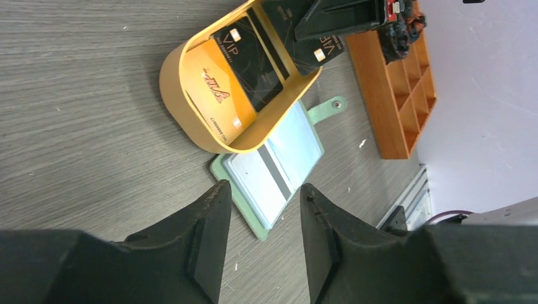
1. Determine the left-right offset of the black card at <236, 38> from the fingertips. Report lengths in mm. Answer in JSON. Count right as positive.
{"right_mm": -29}
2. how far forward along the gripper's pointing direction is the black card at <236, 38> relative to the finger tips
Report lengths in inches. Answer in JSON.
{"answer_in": 6.7}
